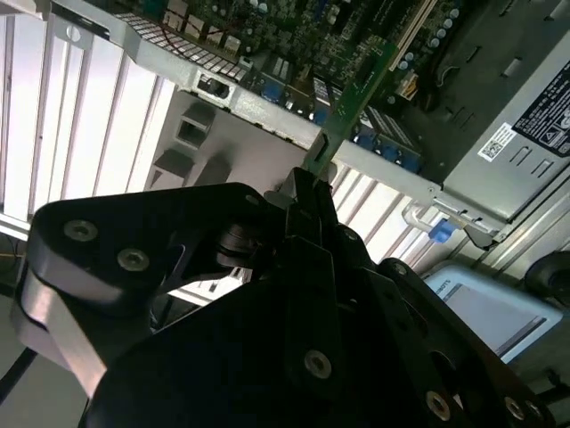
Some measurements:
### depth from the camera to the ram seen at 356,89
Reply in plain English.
The scene depth at the ram seen at 356,89 is 16.7 cm.

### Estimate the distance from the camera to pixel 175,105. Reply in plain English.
Pixel 175,105 is at a depth of 39.8 cm.

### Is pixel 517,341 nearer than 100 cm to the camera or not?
Yes

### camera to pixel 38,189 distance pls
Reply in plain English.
In camera coordinates, pixel 38,189 has a depth of 47.2 cm.

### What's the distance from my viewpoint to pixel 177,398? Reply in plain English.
The camera sees pixel 177,398 at a depth of 5.6 cm.

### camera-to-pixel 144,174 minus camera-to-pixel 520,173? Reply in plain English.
Pixel 144,174 is more remote from the camera than pixel 520,173 by 20.2 cm.

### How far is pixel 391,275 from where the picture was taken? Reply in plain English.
The photo places pixel 391,275 at a depth of 12.0 cm.

